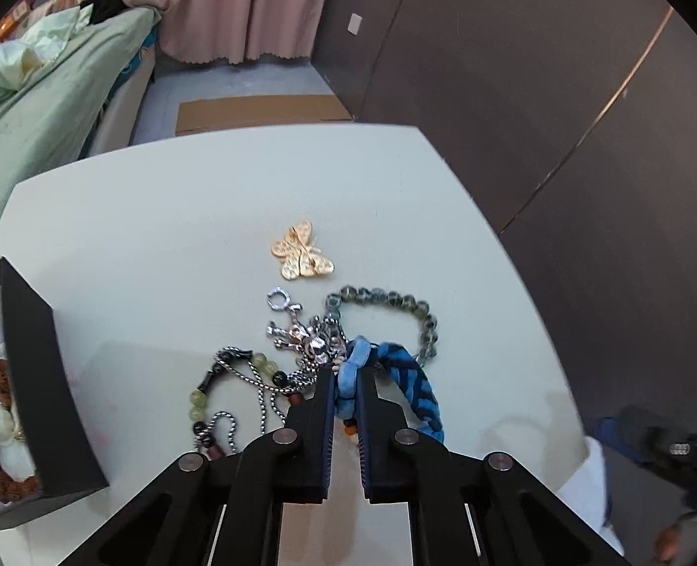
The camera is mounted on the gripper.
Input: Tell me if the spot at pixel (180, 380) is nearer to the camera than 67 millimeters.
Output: no
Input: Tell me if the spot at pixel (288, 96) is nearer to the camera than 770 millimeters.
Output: no
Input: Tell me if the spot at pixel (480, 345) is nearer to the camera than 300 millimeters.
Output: yes
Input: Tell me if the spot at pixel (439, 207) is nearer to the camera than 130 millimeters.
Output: no
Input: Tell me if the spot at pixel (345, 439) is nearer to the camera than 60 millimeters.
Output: no
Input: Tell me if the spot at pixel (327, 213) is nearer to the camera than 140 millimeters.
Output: no
